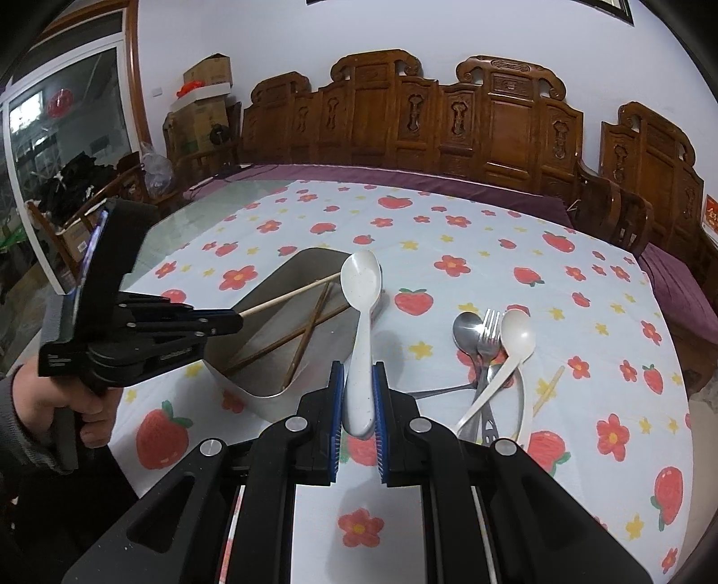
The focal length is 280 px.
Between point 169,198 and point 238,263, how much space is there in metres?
1.607

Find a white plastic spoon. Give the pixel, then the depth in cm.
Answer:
(361, 288), 19.6 cm

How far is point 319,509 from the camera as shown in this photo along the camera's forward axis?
0.572 feet

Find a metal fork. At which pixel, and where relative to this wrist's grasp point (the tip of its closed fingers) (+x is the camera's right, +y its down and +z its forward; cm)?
[489, 333], offset (14.4, -0.4, 14.8)

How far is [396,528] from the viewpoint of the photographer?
0.158 m

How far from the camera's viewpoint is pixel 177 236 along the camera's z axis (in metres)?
0.607

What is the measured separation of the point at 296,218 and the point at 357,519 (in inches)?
22.16

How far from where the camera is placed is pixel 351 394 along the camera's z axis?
10.8 centimetres

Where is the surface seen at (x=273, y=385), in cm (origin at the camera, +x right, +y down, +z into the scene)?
(-8.6, 8.5, 26.9)

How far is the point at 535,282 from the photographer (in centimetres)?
36.5

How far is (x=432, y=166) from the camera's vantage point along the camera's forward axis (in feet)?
3.849

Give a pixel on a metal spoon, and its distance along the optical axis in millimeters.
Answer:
(467, 328), 286 millimeters

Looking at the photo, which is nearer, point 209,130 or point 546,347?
point 546,347

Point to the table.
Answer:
(516, 252)

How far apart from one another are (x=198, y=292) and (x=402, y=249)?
13.68 inches

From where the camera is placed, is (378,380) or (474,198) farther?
(474,198)

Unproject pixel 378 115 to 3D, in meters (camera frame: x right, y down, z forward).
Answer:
(0.106, -0.965, 1.189)

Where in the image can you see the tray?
(251, 391)

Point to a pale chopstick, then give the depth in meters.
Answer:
[548,395], 0.226 meters

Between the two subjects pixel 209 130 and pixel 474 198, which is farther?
pixel 209 130

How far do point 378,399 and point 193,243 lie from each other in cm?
62.3

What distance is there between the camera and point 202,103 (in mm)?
1342

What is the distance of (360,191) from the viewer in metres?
0.689
